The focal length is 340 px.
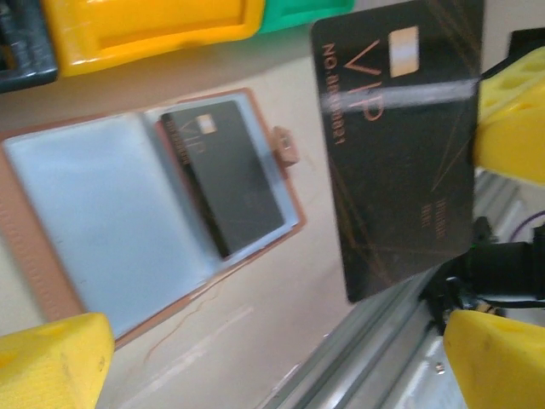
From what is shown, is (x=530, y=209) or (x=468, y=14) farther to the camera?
(x=530, y=209)

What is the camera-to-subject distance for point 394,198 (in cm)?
10.1

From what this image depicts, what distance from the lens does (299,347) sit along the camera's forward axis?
0.727 feet

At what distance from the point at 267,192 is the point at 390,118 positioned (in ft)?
0.427

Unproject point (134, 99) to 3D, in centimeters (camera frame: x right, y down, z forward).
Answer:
(-7.5, -5.7, 18.0)

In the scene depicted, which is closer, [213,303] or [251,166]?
[213,303]

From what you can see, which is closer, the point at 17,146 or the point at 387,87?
the point at 387,87

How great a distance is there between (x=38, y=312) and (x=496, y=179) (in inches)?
23.76

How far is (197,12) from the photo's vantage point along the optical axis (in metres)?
0.171

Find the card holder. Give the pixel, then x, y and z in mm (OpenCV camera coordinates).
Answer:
[51, 290], at (-93, 36, 139)

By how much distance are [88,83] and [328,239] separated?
0.185m

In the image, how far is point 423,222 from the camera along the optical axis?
10.9 centimetres

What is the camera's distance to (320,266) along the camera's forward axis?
24.7 centimetres

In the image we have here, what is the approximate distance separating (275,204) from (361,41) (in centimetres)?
14.4

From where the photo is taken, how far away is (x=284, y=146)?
20.5 cm

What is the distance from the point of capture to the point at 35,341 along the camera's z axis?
0.074 meters

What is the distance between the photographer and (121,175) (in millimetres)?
162

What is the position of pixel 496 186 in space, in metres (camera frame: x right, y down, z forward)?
(0.351, -0.028, 0.522)
